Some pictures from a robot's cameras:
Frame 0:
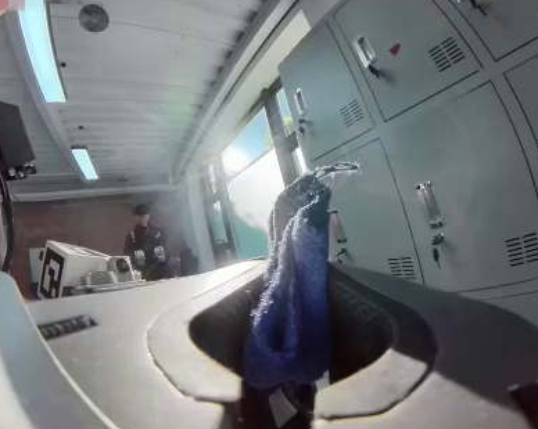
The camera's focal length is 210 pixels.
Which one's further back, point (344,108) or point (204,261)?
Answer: point (204,261)
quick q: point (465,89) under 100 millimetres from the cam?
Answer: no
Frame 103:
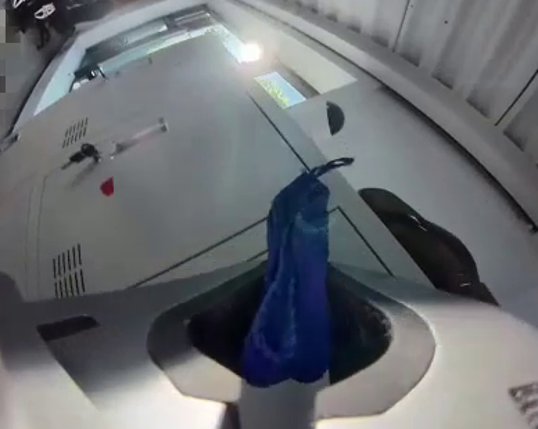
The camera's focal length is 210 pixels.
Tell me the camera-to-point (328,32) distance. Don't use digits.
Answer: nine hundred seventy-eight millimetres
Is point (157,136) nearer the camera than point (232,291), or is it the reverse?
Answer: point (232,291)
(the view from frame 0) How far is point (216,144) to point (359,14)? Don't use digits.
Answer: two thousand eight hundred ninety-seven millimetres
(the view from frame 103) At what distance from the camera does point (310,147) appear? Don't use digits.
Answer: two hundred sixty-one millimetres
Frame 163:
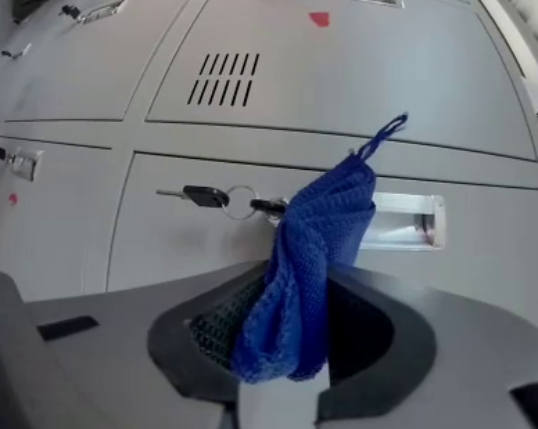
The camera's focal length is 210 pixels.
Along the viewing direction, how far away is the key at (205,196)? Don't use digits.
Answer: one hundred twenty millimetres
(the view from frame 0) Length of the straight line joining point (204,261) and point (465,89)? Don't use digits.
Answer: four thousand two hundred two millimetres
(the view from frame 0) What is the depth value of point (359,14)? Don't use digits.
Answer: three hundred eighty-two millimetres
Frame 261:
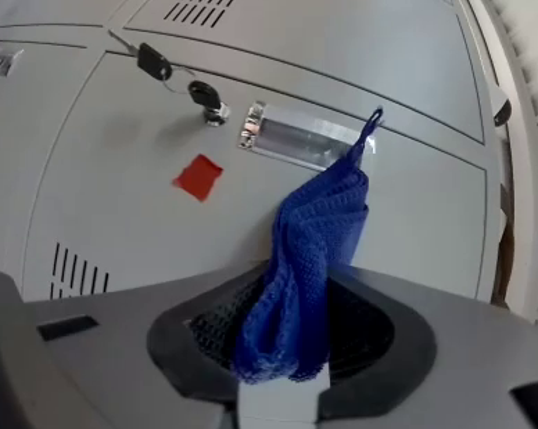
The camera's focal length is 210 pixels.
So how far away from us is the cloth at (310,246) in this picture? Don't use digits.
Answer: one hundred five millimetres
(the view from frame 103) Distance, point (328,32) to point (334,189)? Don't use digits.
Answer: one thousand three hundred seventy-eight millimetres
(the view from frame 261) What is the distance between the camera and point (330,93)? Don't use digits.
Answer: one hundred forty-seven millimetres
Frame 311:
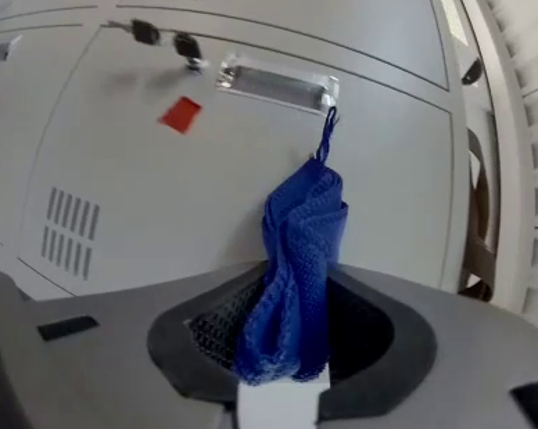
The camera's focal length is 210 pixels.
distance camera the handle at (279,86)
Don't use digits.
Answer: one hundred fifty-four millimetres
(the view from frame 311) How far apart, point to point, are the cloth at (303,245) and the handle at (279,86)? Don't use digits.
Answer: one hundred thirty-two millimetres
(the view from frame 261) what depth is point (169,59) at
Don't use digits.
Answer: one hundred forty-three millimetres
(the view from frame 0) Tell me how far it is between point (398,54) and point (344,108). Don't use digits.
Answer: two hundred twelve millimetres
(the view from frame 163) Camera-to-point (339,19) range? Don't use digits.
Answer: one hundred fifty-eight millimetres
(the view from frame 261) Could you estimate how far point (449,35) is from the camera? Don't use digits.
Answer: one hundred fifty-four millimetres
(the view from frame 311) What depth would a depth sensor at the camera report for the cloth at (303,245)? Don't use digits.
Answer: one hundred six millimetres
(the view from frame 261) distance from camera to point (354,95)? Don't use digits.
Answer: one hundred forty-eight millimetres
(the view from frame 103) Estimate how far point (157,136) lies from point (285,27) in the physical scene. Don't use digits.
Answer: one thousand seven hundred two millimetres
